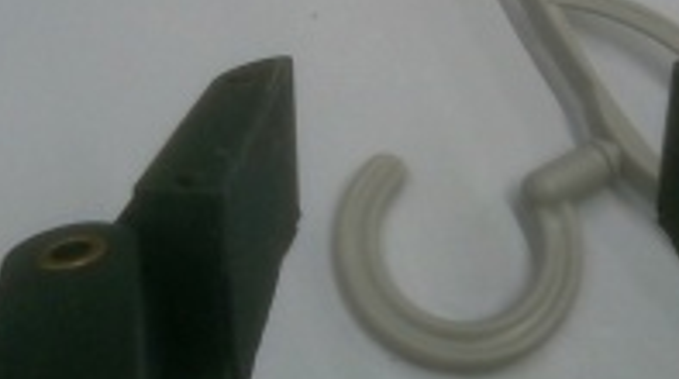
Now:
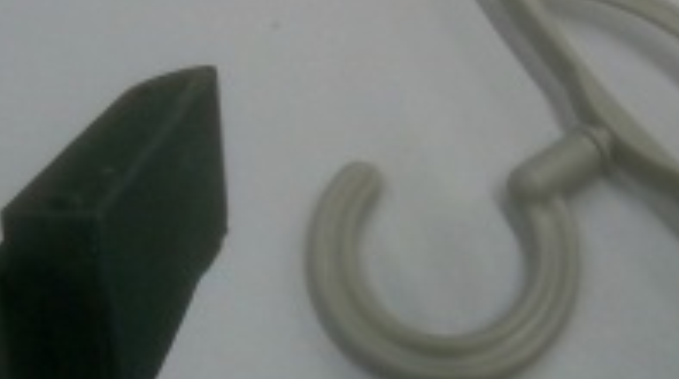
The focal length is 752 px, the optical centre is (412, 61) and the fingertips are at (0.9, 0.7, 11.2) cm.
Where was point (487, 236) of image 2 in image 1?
[499, 233]
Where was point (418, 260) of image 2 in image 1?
[435, 250]
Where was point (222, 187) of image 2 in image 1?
[296, 173]
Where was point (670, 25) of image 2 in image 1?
out of view
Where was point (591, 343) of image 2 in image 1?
[586, 339]
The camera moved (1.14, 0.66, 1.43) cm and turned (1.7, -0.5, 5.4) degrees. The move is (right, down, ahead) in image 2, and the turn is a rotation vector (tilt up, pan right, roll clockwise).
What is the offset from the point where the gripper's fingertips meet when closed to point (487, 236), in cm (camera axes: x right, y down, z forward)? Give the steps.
Same point in image 1: (499, 233)
Lens distortion: small
With the camera's turn undone = (499, 233) rotated by (-1.7, 0.5, -5.4) degrees = (523, 247)
Disparity in x = 523 - 487 = 36 px
Pixels from centre = 523 - 412 = 111 px
Depth = (focal length * move right - pixels from centre * move ahead) / disparity = (752 * 1.14 - 111 * 1.43) / 36 = (857.28 - 158.73) / 36 = 698.55 / 36 = 19.4 cm
Right of the camera = (x - centre x) * depth / focal length = (487 - 412) * 19.4 / 752 = 1.9 cm
Down from the camera = (y - centre y) * depth / focal length = (236 - 61) * 19.4 / 752 = 4.5 cm
Offset = (right, down, depth) - fingertips = (1.9, 4.5, 19.4) - (0.9, 0.7, 11.2) = (1.0, 3.8, 8.2) cm
Between the fingers? no
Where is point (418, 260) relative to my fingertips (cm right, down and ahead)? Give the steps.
Same point in image 1: (435, 250)
Lens distortion: small
With the camera's turn undone = (435, 250) rotated by (-1.7, 0.5, -5.4) degrees = (461, 271)
Disparity in x = 461 - 418 = 43 px
Pixels from centre = 461 - 412 = 49 px
Depth = (focal length * move right - pixels from centre * move ahead) / disparity = (752 * 1.14 - 49 * 1.43) / 43 = (857.28 - 70.07) / 43 = 787.21 / 43 = 18.3 cm
Right of the camera = (x - centre x) * depth / focal length = (418 - 412) * 18.3 / 752 = 0.1 cm
Down from the camera = (y - centre y) * depth / focal length = (260 - 61) * 18.3 / 752 = 4.8 cm
Offset = (right, down, depth) - fingertips = (0.1, 4.8, 18.3) - (0.9, 0.7, 11.2) = (-0.8, 4.1, 7.1) cm
Between the fingers? no
